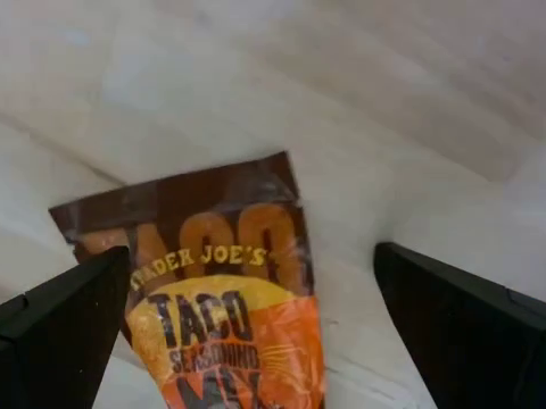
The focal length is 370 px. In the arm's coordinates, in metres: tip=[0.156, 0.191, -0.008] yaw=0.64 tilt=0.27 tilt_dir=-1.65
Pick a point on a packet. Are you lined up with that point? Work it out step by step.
Packet: pixel (228, 298)
Spot straight below the gripper: (264, 264)
Gap right in the image ~ -0.009 m
Gap up in the image ~ -0.008 m
Image right, in the arm's axes = (cos(yaw), sin(yaw)) = (cos(0.64), sin(0.64)) = (0.802, 0.597)
Image up, in the arm's axes = (-sin(yaw), cos(yaw)) = (-0.597, 0.802)
Move = gap right * image right + gap up * image up = -0.009 * (0.802, 0.597) + (-0.008) * (-0.597, 0.802) = (-0.002, -0.012) m
Goal = tip + move = (0.156, 0.191) + (-0.002, -0.012) = (0.154, 0.179) m
Length of the move = sqrt((-0.002)**2 + (-0.012)**2) = 0.012 m
Lined up (within 0.02 m)? 0.012 < 0.02, so yes
